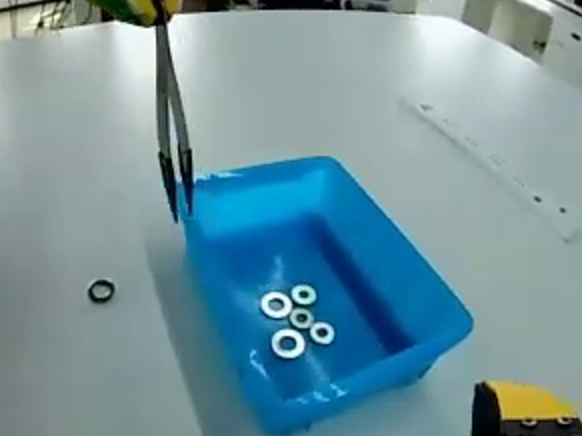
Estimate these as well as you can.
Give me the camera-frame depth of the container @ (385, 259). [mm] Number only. 268
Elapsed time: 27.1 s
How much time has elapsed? The elapsed time is 27.1 s.
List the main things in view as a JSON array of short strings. ["blue tray", "metal washers", "dark ring", "tweezer-like gripper tips", "clear strip", "yellow and black object", "white table"]
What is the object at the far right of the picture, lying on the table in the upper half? It is a long, thin, clear or whitish strip that looks like a ruler.
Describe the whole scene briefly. A blue tray holding several metal rings sits on a pale table, with a dark ring lying on the table to its left. A pair of slim, dark-tipped prongs reaches down near the tray's corner. A clear strip lies off to the right, and a yellow and black object pokes in at the lower right.
